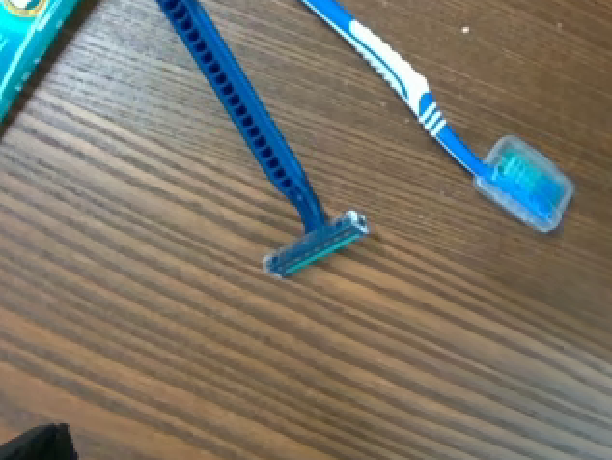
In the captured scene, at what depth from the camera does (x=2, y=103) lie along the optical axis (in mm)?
233

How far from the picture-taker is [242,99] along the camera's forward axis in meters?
0.23

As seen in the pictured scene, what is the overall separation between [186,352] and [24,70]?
116 mm

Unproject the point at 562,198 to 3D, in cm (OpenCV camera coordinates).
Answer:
(10.0, -1.2, 23.4)

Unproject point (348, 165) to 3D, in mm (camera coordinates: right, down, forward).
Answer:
(17, -25, 242)

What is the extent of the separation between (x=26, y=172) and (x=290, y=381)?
12.5cm

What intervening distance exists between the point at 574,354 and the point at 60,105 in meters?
0.22

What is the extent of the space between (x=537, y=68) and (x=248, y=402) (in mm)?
174

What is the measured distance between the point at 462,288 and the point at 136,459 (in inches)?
5.64

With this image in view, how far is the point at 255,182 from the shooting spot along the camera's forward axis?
0.24 meters

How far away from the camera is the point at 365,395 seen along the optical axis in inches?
9.79

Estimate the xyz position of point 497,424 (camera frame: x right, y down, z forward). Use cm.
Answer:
(7.9, 8.0, 25.0)

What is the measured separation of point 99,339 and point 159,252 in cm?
4.0

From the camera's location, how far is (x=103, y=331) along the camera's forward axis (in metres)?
0.25

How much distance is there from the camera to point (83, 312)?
245 mm

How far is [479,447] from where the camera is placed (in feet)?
0.82

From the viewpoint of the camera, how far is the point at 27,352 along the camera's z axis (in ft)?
0.81

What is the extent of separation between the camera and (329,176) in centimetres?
24.2
